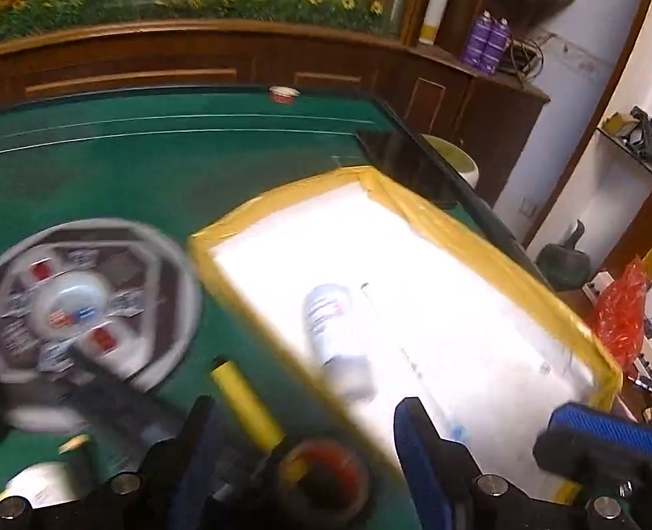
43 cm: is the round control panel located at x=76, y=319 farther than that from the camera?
nope

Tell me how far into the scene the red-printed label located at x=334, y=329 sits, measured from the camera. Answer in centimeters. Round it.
About 25 cm.

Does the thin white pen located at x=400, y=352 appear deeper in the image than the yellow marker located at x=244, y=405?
yep

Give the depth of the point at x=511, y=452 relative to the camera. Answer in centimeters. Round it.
Roughly 23 cm.

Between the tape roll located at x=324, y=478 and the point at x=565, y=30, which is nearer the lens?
The tape roll located at x=324, y=478 is closer.

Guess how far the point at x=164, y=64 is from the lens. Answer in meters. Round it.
The point at x=164, y=64 sits about 1.05 m away.

